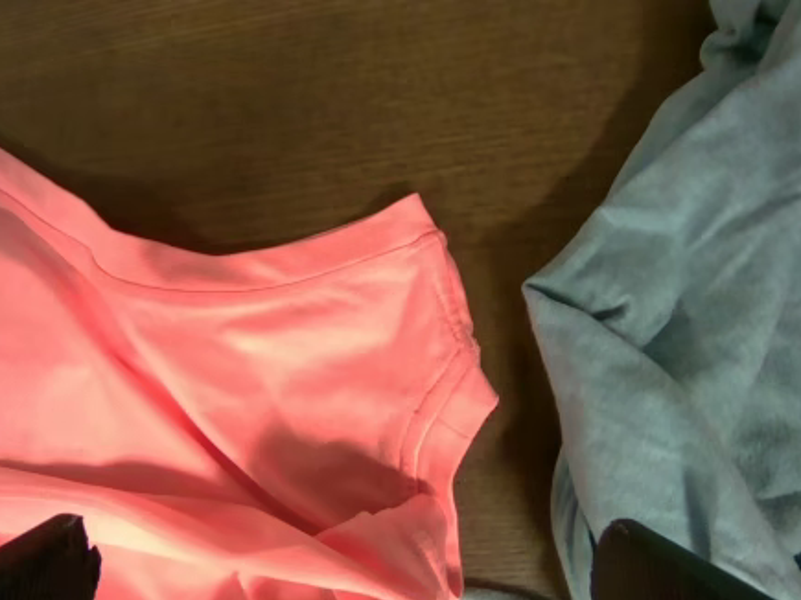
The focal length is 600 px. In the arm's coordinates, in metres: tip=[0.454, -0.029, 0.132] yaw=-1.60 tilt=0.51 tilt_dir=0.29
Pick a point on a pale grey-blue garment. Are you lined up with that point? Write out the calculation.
Pale grey-blue garment: pixel (730, 315)
Going straight down, the gripper lands at: (405, 440)
Gap right in the picture ~ 0.103 m
Gap up in the picture ~ 0.045 m
Picture right, in the arm's axes = (cos(yaw), sin(yaw)) = (cos(-1.60), sin(-1.60)) = (-0.029, -1.000)
Picture up, in the arm's axes = (-sin(yaw), cos(yaw)) = (1.000, -0.029)
Move = gap right * picture right + gap up * picture up = 0.103 * (-0.029, -1.000) + 0.045 * (1.000, -0.029) = (0.042, -0.104) m
Goal = tip + move = (0.454, -0.029) + (0.042, -0.104) = (0.496, -0.133) m
Distance to move = sqrt(0.042**2 + (-0.104)**2) = 0.112 m
Lined up (within 0.02 m)? 0.112 >= 0.02, so no
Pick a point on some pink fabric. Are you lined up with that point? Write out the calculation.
Pink fabric: pixel (30, 367)
Going straight down, the gripper lands at: (405, 440)
Gap right in the picture ~ -0.162 m
Gap up in the picture ~ 0.026 m
Picture right, in the arm's axes = (cos(yaw), sin(yaw)) = (cos(-1.60), sin(-1.60)) = (-0.029, -1.000)
Picture up, in the arm's axes = (-sin(yaw), cos(yaw)) = (1.000, -0.029)
Move = gap right * picture right + gap up * picture up = -0.162 * (-0.029, -1.000) + 0.026 * (1.000, -0.029) = (0.031, 0.161) m
Goal = tip + move = (0.454, -0.029) + (0.031, 0.161) = (0.485, 0.132) m
Distance to move = sqrt(0.031**2 + 0.161**2) = 0.164 m
Lined up (within 0.02 m)? 0.164 >= 0.02, so no
